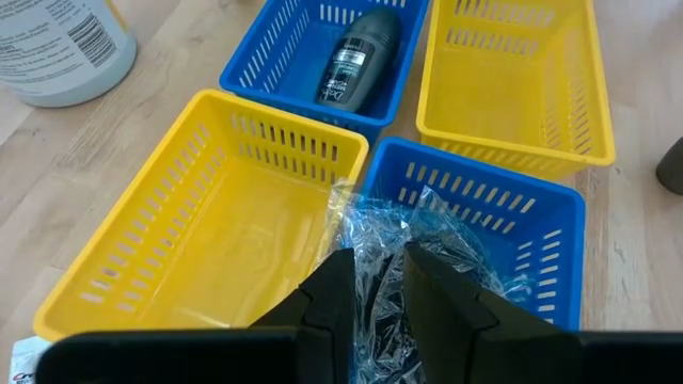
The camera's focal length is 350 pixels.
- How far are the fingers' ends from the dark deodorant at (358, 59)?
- 7.2 inches
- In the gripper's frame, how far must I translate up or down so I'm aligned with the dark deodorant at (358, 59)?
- up: 2.5 inches
